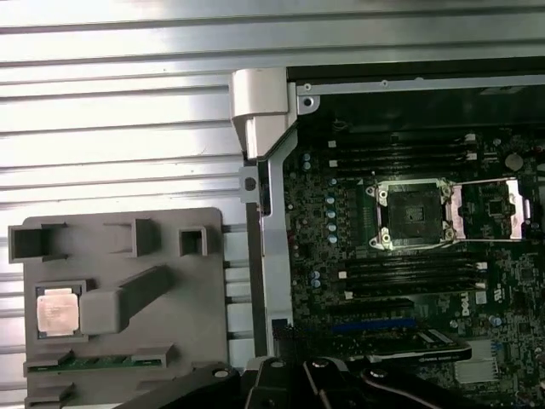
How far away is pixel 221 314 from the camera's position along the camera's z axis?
0.371 m

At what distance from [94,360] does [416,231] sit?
36.9 cm

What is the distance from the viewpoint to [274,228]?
22.4 centimetres

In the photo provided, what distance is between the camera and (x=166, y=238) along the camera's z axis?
1.223 ft

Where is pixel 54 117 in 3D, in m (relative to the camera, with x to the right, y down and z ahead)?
(-0.245, -0.103, 0.379)

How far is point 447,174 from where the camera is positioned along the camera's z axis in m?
0.365

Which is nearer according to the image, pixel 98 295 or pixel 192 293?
pixel 98 295

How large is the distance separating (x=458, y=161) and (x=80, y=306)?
37.7cm

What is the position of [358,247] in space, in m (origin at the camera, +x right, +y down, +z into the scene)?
(0.094, 0.042, 0.362)

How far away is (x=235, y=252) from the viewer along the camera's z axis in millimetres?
379

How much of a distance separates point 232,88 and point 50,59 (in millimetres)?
294

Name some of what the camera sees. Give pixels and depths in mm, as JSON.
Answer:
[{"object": "chip", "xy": [57, 310], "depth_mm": 352}]

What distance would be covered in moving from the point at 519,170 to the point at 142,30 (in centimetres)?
45.3

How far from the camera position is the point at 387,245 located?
362 mm

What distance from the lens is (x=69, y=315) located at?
0.352 meters

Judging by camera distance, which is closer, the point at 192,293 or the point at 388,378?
the point at 388,378

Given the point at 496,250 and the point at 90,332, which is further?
the point at 496,250

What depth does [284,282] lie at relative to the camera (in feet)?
0.686
